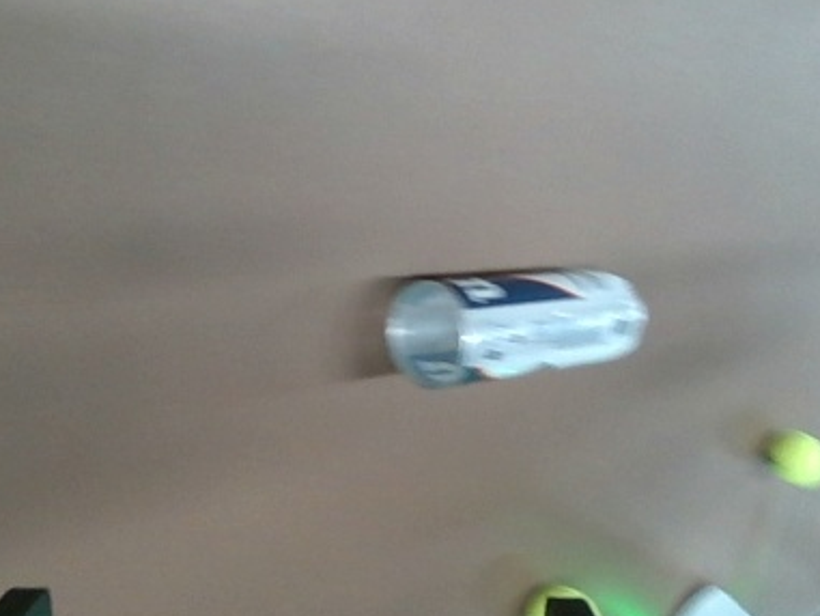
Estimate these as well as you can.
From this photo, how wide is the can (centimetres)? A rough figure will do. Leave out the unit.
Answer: 7
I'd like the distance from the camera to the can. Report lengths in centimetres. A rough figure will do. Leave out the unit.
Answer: 56
